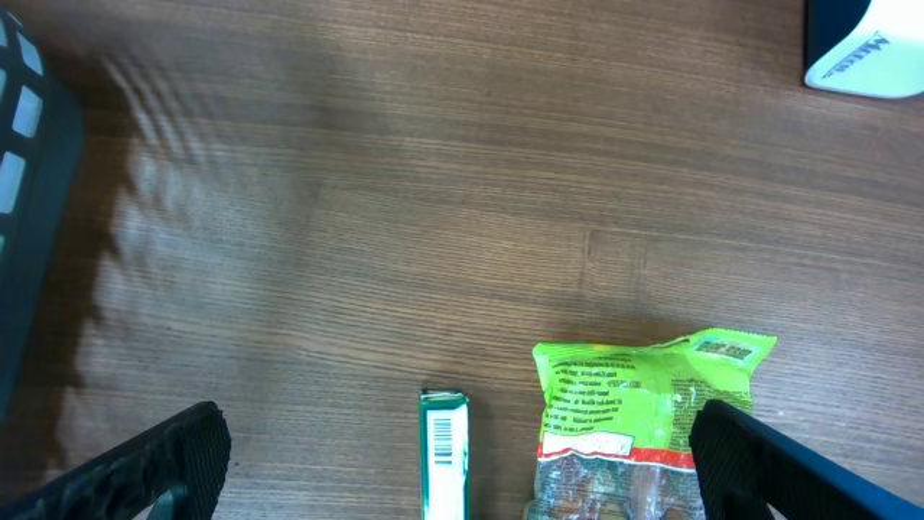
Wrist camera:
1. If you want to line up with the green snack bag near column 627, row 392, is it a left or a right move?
Going by the photo, right.
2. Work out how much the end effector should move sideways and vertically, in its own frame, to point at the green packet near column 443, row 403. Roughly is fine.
The alignment correction needed for the green packet near column 443, row 403 in gripper coordinates is 1 cm to the left and 9 cm down.
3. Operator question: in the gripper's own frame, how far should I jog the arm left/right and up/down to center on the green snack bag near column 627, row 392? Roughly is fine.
The gripper should go 9 cm to the right and 9 cm down.
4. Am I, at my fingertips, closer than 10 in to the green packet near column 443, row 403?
Yes.
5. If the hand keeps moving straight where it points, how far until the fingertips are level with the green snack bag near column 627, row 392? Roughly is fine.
About 12 cm along the axis.
